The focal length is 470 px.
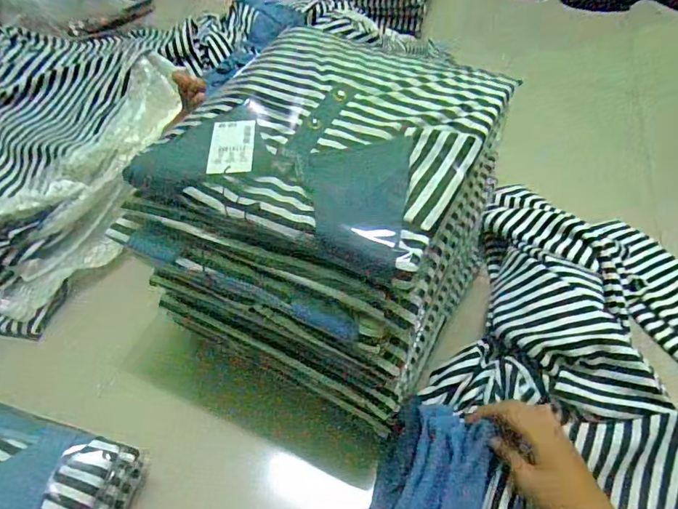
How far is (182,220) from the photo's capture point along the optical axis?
37.4 cm

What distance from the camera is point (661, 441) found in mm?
415

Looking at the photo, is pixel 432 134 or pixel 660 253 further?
pixel 660 253

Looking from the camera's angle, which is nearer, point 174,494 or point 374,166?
point 374,166

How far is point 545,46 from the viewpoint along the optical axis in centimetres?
102.0

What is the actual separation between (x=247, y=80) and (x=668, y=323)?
555 millimetres

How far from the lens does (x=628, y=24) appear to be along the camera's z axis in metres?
0.959

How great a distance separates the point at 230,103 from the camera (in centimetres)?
42.0

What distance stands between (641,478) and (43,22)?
46.33 inches

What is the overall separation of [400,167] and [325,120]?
3.43 inches

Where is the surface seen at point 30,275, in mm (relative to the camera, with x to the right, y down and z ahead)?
(-373, 25, 568)

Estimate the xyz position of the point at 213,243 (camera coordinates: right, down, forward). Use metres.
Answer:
(-0.101, -0.009, 0.375)

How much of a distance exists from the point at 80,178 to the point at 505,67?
89.0 centimetres

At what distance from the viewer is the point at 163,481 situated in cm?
55.4

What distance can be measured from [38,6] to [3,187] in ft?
1.654

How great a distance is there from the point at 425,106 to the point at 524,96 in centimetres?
76.9

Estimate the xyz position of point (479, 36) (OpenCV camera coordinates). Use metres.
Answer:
(0.323, -0.498, 1.072)

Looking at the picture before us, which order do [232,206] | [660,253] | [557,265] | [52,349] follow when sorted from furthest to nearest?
1. [660,253]
2. [52,349]
3. [557,265]
4. [232,206]

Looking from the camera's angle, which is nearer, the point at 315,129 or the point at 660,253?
the point at 315,129

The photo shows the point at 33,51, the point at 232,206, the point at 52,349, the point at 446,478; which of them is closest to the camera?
the point at 232,206

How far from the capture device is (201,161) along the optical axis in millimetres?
372

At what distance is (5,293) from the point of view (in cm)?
56.8

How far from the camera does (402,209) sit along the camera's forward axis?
1.093 ft
